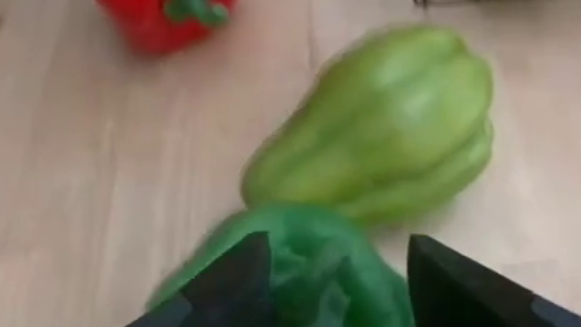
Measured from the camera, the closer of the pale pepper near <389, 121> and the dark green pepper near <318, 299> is the dark green pepper.
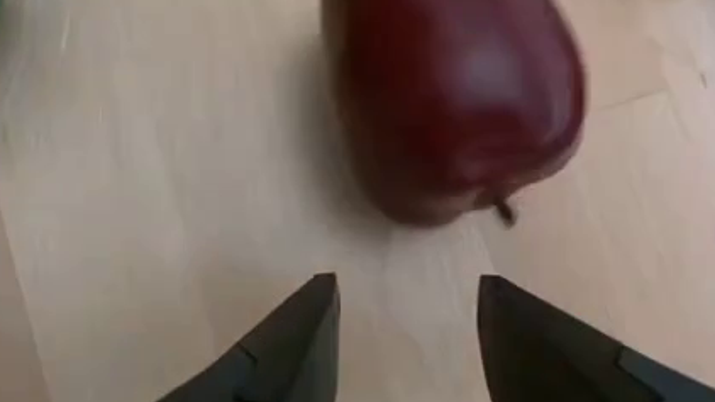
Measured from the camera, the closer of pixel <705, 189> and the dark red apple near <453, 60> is the dark red apple near <453, 60>.
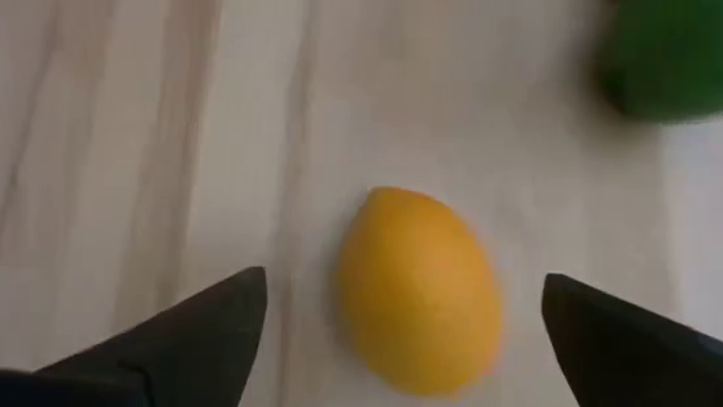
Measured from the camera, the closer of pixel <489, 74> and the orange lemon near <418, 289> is the orange lemon near <418, 289>.
